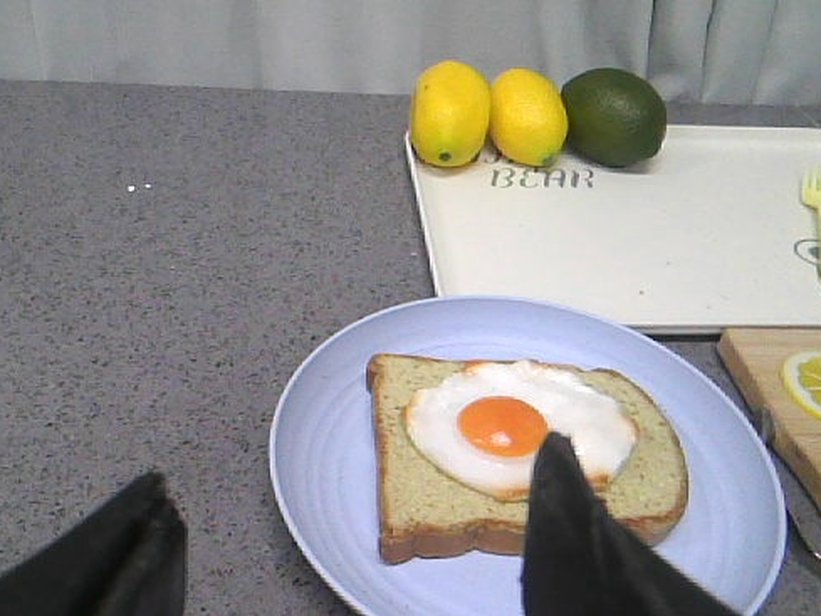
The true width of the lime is 7 centimetres.
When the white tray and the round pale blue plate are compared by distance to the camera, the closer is the round pale blue plate.
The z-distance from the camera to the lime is 61 centimetres.
